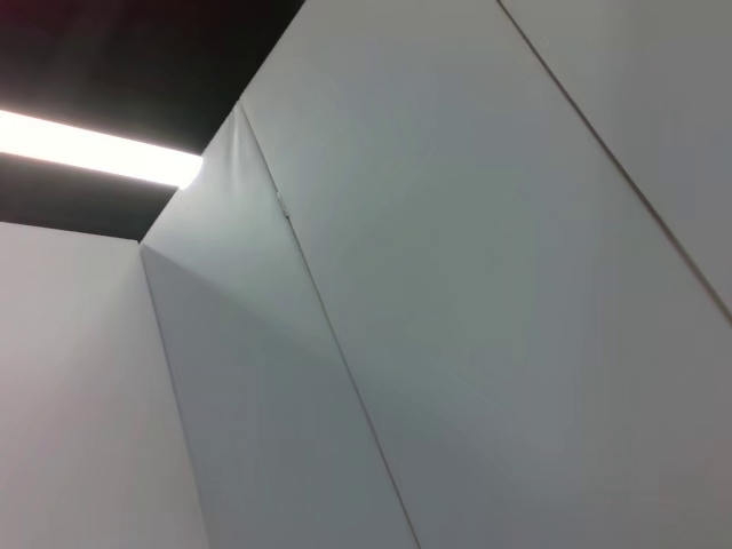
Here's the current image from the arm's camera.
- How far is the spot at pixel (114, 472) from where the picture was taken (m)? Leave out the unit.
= 0.998
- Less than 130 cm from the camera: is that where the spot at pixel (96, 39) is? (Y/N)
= N.
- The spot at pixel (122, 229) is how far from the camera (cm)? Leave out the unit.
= 329.7
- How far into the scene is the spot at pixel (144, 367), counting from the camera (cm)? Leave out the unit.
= 113.5
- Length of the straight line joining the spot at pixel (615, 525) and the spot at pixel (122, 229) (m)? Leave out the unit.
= 3.066
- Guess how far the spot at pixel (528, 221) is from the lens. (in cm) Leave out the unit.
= 69.6
